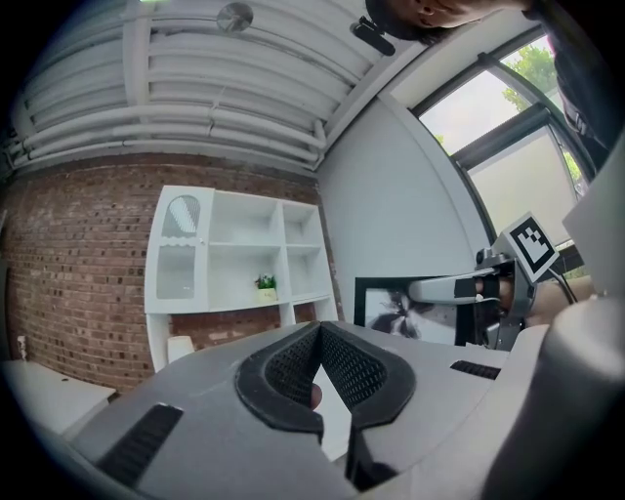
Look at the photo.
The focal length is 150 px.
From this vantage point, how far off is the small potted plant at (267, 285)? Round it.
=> 87 cm.
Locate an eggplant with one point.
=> I can't spot any eggplant.
